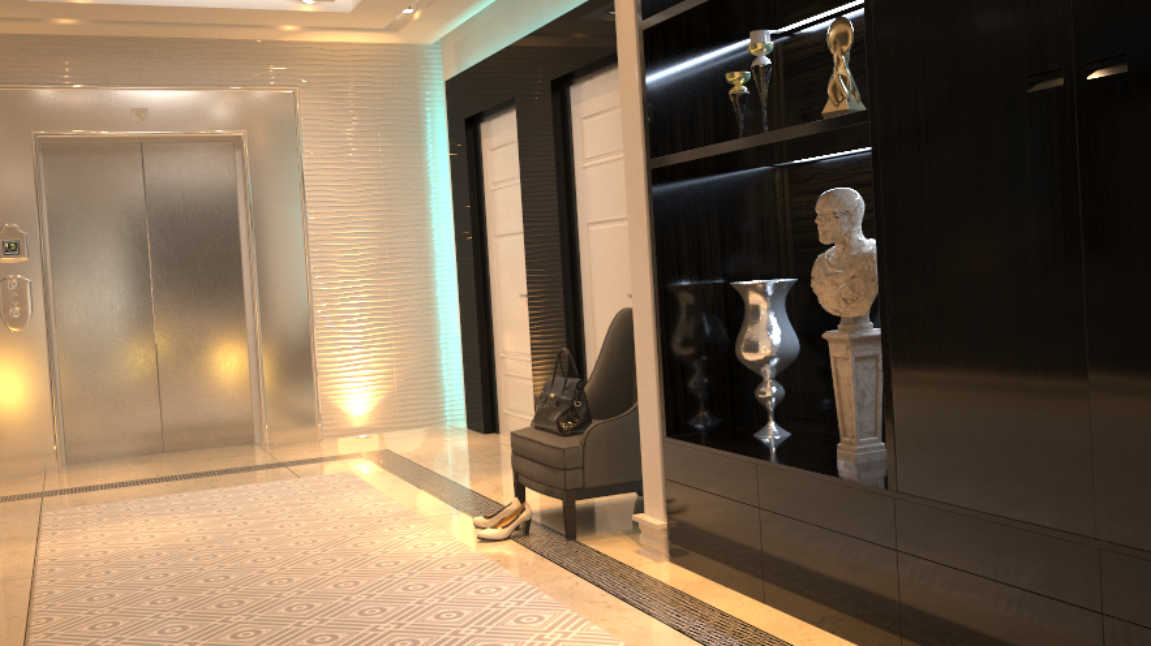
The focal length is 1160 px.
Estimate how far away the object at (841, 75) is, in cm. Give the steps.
Edge pixels: (836, 18), (850, 112)
Physical span ~ 27.2 cm
Span in the image = sqrt((850 - 836)**2 + (112 - 18)**2) = 95 px
Distance = focal length * physical span / span in the image = 1160 * 27.2 / 95 = 332.1 cm
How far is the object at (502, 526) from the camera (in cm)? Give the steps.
Edge pixels: (476, 528), (532, 515)
Physical span ~ 22.4 cm
Span in the image = sqrt((532 - 476)**2 + (528 - 515)**2) = 57 px
Distance = focal length * physical span / span in the image = 1160 * 22.4 / 57 = 455.9 cm
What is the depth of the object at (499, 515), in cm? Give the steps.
Edge pixels: (473, 526), (523, 503)
Physical span ~ 22.4 cm
Span in the image = sqrt((523 - 473)**2 + (526 - 503)**2) = 55 px
Distance = focal length * physical span / span in the image = 1160 * 22.4 / 55 = 472.4 cm
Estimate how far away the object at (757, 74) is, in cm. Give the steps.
Edge pixels: (752, 30), (743, 136)
Physical span ~ 33.9 cm
Span in the image = sqrt((752 - 743)**2 + (136 - 30)**2) = 106 px
Distance = focal length * physical span / span in the image = 1160 * 33.9 / 106 = 371.0 cm
